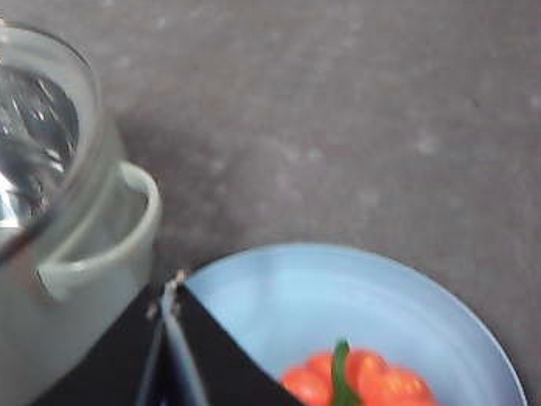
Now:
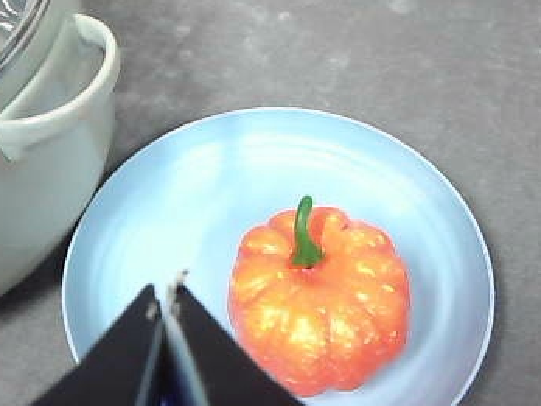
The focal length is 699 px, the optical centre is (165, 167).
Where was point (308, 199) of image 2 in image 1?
[345, 344]
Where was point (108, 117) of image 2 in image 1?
[148, 257]
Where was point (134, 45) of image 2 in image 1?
[171, 181]
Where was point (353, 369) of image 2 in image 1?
out of view
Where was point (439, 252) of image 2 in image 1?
[478, 398]
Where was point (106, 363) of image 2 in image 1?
on the gripper
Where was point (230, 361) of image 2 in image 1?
on the gripper
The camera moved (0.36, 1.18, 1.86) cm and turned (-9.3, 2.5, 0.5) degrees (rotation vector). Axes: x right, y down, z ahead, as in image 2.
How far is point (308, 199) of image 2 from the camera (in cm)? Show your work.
Match in image 1: (345, 344)
Lens distortion: small
With the camera's turn undone = (345, 344) rotated by (9.3, -2.5, -0.5) degrees = (309, 224)
Shift in y = 224 - 199 = 25 px
Pixels from centre = 224 - 167 = 57 px
Depth = (focal length * move down - pixels from centre * move ahead) / shift = (699 * 1.18 - 57 * 1.86) / 25 = (824.82 - 106.02) / 25 = 718.8 / 25 = 28.8 cm
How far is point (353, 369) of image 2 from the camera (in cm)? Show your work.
Match in image 1: out of view, so can't triangulate
Depth by eye ~ 28.3 cm
